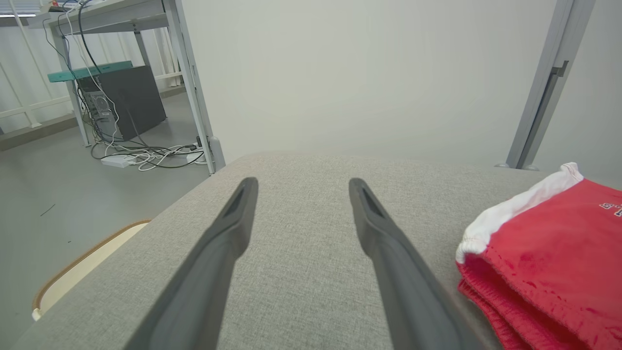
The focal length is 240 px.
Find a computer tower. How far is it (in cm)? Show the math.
Pixel: (128, 85)
Edges: (113, 71), (134, 136)
Size in the image = √((134 − 113)² + (136 − 71)²) = 68 px
Physical size ≈ 45.7 cm
Distance from the camera = focal length × physical size ÷ size in the image = 240 × 45.7 ÷ 68 = 161.3 cm
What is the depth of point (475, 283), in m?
0.178
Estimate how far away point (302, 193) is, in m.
0.350
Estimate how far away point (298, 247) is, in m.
0.255
